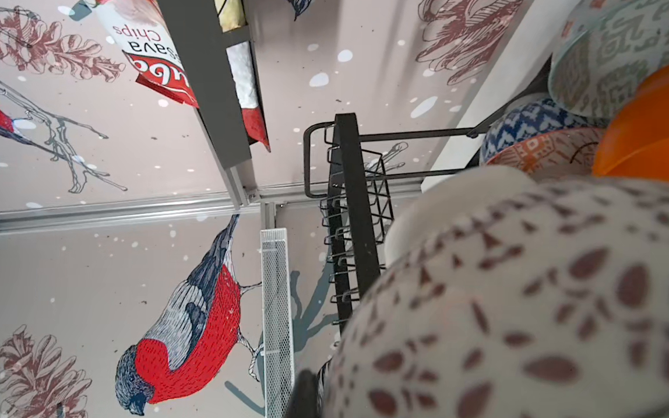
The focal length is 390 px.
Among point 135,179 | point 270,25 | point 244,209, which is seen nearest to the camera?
point 270,25

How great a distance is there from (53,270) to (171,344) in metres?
0.296

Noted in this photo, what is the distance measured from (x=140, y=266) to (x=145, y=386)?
0.723 ft

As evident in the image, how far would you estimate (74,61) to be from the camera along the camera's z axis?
0.512 meters

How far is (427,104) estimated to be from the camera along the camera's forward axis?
2.238ft

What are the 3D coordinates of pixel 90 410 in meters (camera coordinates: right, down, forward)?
(-0.458, 0.348, 0.774)

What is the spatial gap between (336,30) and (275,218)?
480 millimetres

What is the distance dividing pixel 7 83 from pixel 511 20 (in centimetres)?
70.4

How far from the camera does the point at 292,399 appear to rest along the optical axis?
8.7cm

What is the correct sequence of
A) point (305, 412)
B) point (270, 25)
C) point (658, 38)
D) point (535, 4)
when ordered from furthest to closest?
point (270, 25), point (535, 4), point (658, 38), point (305, 412)

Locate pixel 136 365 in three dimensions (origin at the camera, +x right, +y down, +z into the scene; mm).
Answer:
(-388, 283, 803)

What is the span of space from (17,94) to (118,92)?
0.451ft

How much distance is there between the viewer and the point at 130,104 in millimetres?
601

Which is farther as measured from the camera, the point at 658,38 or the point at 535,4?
the point at 535,4

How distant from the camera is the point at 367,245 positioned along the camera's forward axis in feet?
0.959

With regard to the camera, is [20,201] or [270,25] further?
[20,201]

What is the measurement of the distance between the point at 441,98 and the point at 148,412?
0.767 meters

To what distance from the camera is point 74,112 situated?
601mm

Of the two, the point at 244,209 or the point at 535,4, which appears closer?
the point at 535,4

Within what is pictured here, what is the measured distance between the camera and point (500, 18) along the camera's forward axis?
20.11 inches

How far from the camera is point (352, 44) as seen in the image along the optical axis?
53.8cm

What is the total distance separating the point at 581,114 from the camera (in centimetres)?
28.5

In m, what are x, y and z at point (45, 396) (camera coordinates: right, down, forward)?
(-0.544, 0.325, 0.776)
